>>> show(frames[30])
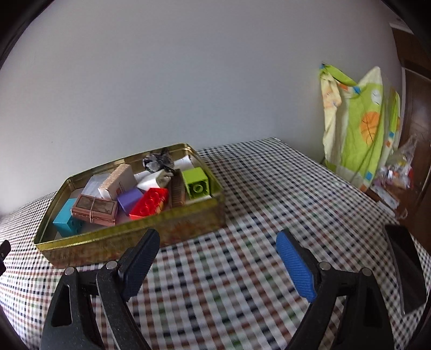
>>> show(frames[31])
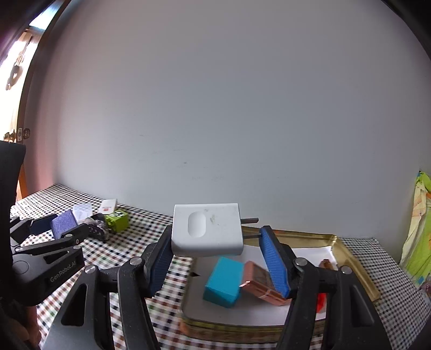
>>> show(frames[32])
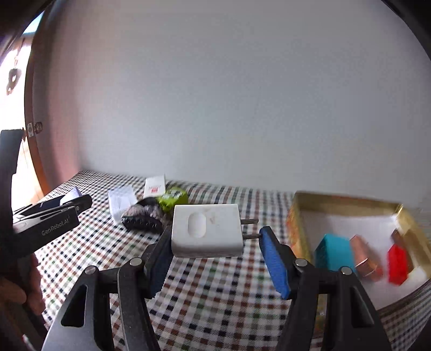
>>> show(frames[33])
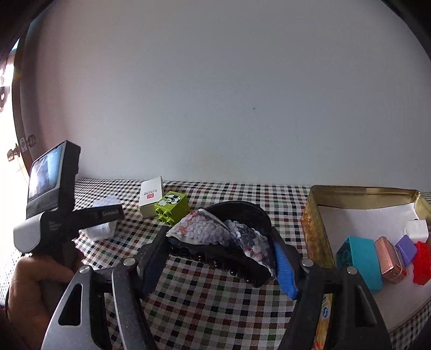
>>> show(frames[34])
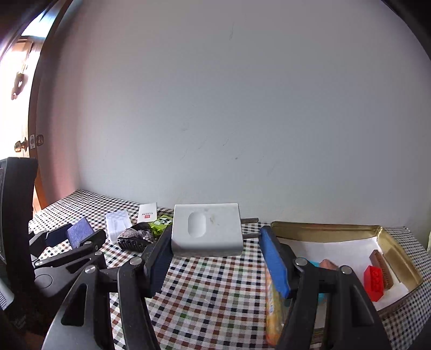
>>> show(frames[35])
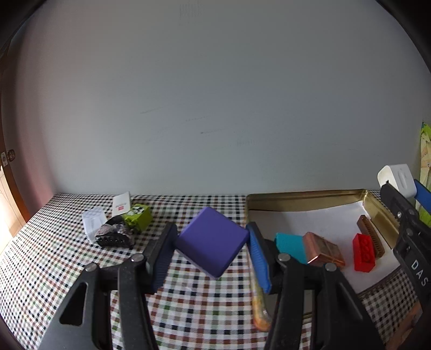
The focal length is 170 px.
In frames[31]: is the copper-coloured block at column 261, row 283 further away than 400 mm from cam No.
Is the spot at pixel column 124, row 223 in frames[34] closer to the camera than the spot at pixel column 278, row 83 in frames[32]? No.
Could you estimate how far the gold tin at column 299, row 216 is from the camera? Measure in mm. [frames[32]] 183
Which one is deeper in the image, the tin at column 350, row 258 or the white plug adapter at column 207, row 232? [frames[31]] tin
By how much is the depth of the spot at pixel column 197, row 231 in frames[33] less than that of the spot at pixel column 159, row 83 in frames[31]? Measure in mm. 210
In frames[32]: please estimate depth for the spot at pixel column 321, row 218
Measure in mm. 225
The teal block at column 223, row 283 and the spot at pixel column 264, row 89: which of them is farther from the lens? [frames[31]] spot at pixel column 264, row 89
